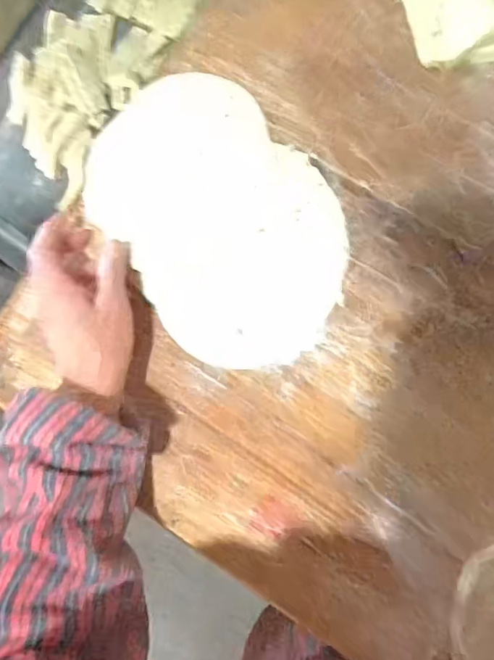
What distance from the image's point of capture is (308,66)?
0.440 metres

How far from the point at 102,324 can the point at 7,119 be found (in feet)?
2.016

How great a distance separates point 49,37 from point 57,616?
800 mm

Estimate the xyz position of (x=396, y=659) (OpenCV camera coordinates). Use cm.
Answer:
(10.7, 23.6, 37.2)

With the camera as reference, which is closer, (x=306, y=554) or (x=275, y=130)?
(x=306, y=554)

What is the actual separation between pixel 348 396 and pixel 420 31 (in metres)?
0.296

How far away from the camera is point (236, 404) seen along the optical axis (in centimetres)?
41.3

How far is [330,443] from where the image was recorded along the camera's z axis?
402 millimetres

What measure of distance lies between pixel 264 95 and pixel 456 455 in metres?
0.328

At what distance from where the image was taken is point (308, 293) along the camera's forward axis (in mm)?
413

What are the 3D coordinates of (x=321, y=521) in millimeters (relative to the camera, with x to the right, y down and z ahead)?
(57, 145, 395)

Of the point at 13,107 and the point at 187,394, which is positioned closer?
the point at 187,394

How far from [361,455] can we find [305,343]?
3.75 inches

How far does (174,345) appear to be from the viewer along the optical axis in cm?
42.0

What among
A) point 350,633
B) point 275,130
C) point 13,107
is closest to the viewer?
point 350,633

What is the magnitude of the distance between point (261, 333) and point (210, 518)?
0.149 m

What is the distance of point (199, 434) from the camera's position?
413 millimetres

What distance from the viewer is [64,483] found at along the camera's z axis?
1.034 feet

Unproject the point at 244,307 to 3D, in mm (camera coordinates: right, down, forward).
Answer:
(-2, -18, 414)

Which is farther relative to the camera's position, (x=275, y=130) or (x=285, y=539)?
(x=275, y=130)

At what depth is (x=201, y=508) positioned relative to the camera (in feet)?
1.329

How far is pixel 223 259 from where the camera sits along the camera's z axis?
16.31 inches

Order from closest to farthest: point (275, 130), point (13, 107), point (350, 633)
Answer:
point (350, 633) → point (275, 130) → point (13, 107)
